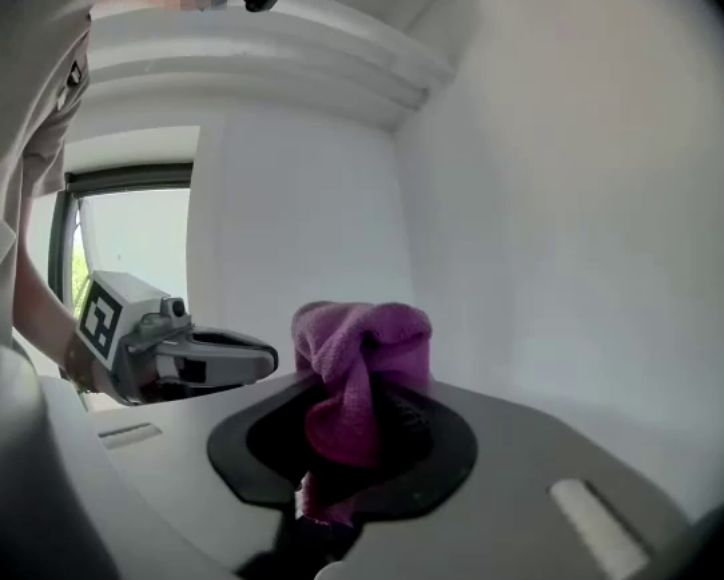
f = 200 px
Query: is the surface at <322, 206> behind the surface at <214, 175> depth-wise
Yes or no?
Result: yes
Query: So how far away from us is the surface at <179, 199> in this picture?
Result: 78cm
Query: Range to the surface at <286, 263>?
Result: 76cm
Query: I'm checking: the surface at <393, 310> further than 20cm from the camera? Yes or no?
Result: no
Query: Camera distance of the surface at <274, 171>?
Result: 71cm
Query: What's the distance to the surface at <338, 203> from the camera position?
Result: 88cm
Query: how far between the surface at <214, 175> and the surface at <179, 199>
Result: 47cm
